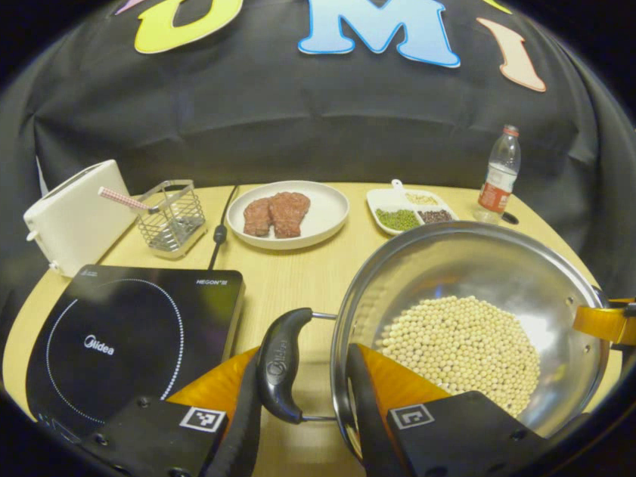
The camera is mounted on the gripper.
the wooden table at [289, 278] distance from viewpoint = 312 millimeters
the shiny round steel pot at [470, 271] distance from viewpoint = 216 millimeters
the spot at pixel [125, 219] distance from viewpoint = 403 millimeters
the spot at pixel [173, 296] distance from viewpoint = 205 millimeters
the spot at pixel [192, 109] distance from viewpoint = 422 millimeters
